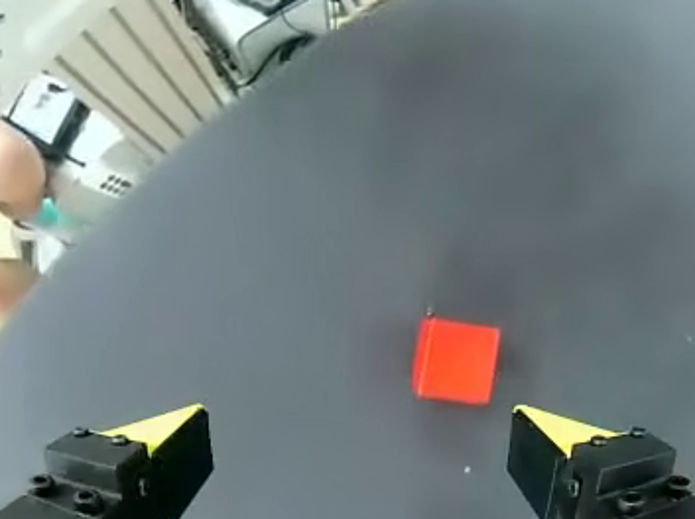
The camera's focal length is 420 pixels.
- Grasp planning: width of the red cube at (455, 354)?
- Probably around 3.1 cm.
